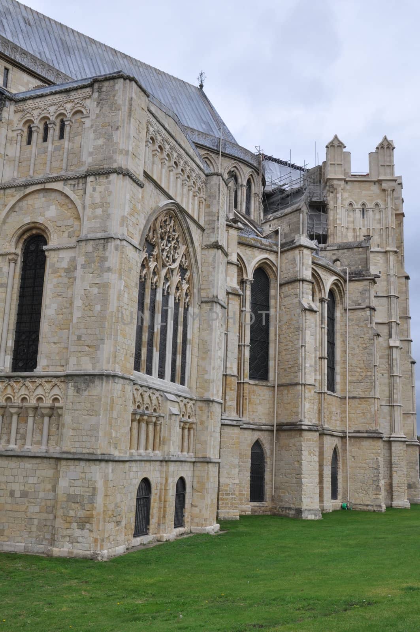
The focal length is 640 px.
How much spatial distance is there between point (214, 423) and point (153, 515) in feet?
14.1

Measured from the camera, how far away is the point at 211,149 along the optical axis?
1335 inches

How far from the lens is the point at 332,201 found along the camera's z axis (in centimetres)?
4353

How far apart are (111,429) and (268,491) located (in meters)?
13.5

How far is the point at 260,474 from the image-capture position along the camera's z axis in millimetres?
26734

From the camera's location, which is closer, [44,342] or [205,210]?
[44,342]

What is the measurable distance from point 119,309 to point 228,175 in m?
21.6

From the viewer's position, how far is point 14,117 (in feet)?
58.3

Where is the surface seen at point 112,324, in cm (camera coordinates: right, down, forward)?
(-234, 20, 1532)

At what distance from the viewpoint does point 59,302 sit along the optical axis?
16.0m

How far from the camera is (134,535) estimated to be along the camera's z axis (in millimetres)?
16641

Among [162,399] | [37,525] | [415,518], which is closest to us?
[37,525]

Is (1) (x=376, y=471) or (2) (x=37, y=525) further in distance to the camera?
(1) (x=376, y=471)

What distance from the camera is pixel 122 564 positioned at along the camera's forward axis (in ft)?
45.8

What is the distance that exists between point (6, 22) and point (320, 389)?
67.8ft

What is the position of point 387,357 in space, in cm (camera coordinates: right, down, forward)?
(1059, 248, 3784)

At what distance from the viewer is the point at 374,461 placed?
31.2 metres

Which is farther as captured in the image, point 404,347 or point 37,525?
point 404,347

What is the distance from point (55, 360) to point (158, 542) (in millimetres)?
5911

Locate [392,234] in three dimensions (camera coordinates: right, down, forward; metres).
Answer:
(12.17, -5.41, 42.34)

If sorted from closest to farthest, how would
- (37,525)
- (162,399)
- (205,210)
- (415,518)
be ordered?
(37,525) < (162,399) < (205,210) < (415,518)

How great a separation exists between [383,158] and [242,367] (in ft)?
78.8

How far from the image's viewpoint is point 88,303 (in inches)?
612
